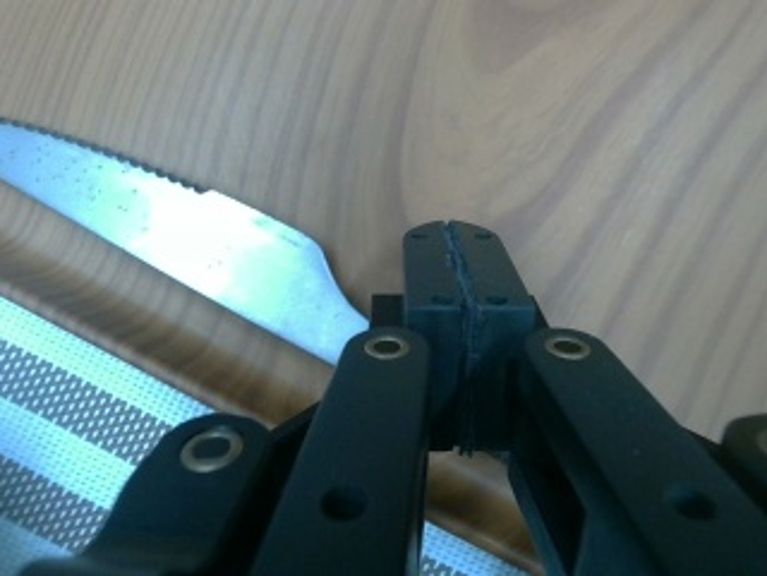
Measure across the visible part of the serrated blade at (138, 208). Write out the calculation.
Physical span ≈ 1.8 cm
Edge pixels: (117, 247), (158, 173)
Span in pixels = √((158 - 117)² + (247 - 173)²) = 85 px
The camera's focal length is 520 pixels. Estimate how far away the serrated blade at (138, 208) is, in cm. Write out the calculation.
Distance = focal length × physical span / span in pixels = 520 × 1.8 / 85 = 11.0 cm
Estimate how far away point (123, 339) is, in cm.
10.1
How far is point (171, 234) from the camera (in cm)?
10.9
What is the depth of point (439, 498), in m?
0.103
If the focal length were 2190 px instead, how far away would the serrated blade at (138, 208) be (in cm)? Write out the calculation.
Distance = focal length × physical span / span in pixels = 2190 × 1.8 / 85 = 46.4 cm
